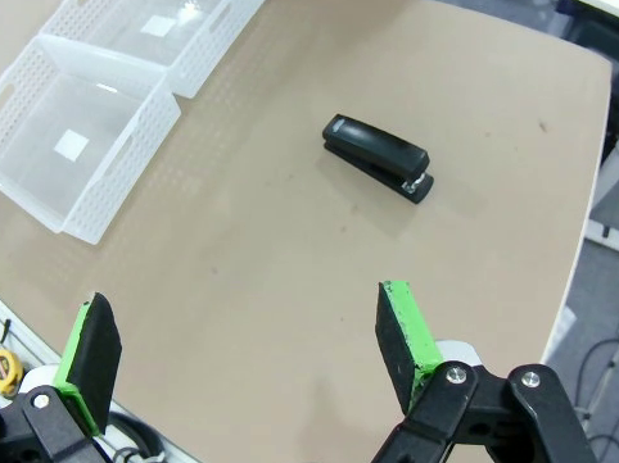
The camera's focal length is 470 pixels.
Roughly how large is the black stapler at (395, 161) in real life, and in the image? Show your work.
True span ≈ 11.8 cm
Edge pixels: (330, 122), (432, 184)
Span in the image = √((432 − 330)² + (184 − 122)²) = 119 px
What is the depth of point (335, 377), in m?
0.39
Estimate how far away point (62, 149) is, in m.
0.57
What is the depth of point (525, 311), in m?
0.38
